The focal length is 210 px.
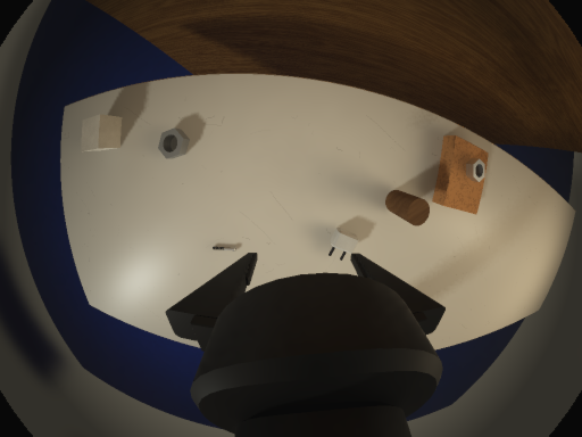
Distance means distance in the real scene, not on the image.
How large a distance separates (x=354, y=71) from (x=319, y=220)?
28.33 inches

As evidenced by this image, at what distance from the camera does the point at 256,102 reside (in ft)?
0.815

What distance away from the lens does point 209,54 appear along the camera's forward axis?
1.947 ft

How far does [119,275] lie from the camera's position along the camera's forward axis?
12.88 inches

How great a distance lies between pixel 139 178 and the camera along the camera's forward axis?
0.897 ft

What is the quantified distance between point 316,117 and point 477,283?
1.659 feet

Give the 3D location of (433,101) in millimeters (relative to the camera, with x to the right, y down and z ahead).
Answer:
(663, -542, 712)

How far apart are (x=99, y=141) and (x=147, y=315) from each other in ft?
1.194

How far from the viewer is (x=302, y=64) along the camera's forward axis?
26.68 inches

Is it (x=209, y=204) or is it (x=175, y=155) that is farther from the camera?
(x=209, y=204)

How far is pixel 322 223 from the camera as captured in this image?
295 mm

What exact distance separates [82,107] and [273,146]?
418mm

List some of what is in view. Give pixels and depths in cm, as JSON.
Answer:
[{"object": "cylinder", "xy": [408, 207], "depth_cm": 22.2}, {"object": "nut", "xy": [167, 140], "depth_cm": 25.0}, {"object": "plug", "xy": [343, 241], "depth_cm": 28.0}, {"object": "block", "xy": [101, 133], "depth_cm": 20.7}, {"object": "bolt", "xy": [225, 248], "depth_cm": 29.9}, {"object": "box", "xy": [456, 178], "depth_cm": 24.4}]

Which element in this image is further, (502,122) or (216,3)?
(502,122)

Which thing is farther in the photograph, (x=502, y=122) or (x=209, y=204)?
(x=502, y=122)

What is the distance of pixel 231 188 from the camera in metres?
0.281

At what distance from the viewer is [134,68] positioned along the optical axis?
91.6 centimetres

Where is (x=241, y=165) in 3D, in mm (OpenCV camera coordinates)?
(-67, -71, 272)
